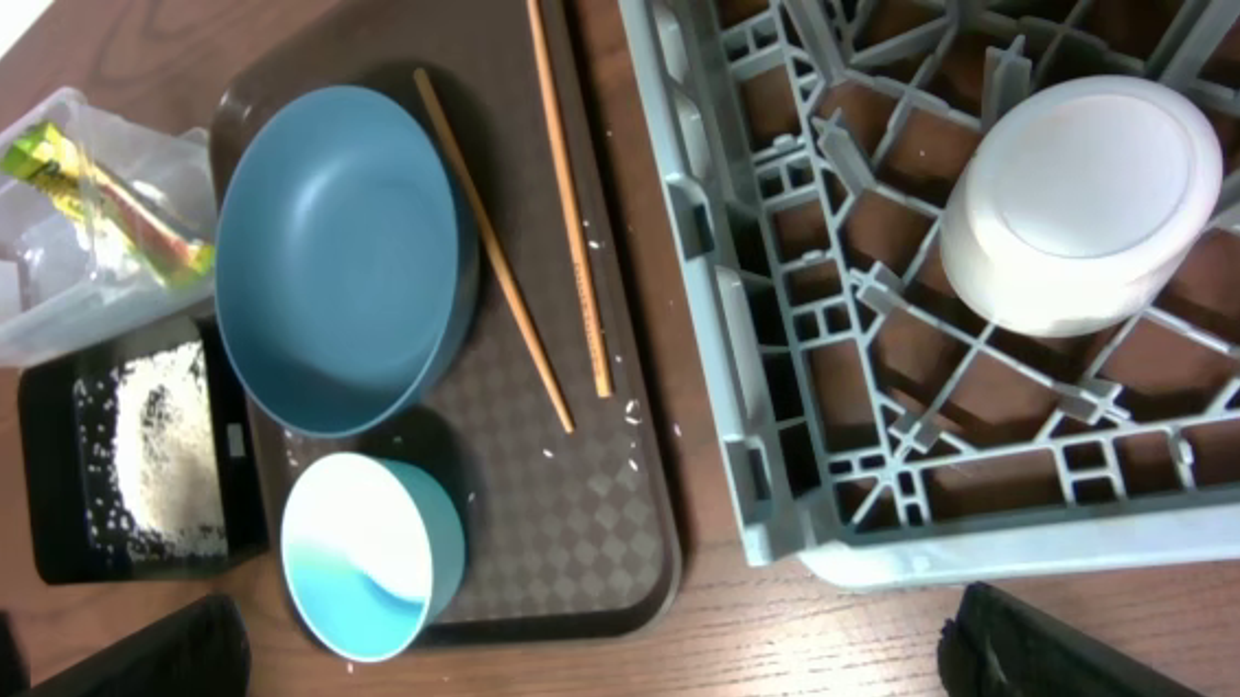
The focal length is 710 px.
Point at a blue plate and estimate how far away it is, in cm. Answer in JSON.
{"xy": [345, 233], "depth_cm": 45.9}
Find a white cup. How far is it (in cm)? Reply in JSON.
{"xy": [1085, 193], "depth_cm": 19.3}
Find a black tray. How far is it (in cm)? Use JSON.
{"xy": [559, 494], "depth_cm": 39.1}
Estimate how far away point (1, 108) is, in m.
0.693
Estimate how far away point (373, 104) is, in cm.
39.1
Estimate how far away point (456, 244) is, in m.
0.369
